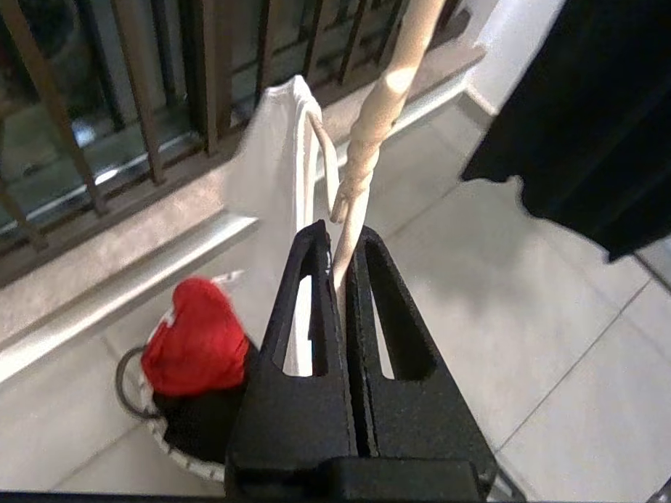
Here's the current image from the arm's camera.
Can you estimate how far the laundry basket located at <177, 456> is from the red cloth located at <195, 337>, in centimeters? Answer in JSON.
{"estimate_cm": 19.5}
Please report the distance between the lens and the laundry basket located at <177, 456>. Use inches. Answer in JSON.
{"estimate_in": 29.2}
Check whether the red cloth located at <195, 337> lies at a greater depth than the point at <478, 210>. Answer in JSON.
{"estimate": false}
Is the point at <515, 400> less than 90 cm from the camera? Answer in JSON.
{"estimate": false}
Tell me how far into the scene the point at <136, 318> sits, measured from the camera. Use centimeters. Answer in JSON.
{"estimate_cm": 102.1}
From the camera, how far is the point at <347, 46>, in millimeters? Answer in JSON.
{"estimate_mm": 1063}
